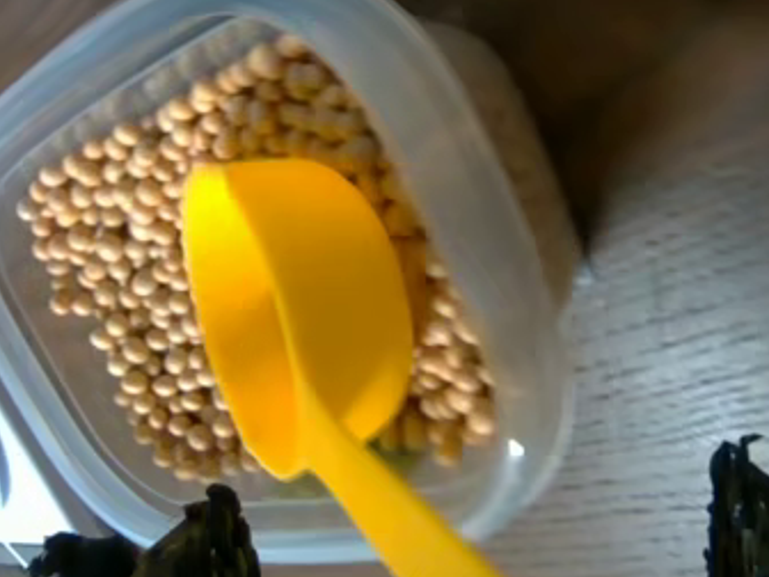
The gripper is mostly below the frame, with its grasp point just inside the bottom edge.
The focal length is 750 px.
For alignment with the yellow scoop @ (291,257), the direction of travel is left.
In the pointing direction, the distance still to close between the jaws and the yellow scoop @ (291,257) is 0.053 m.
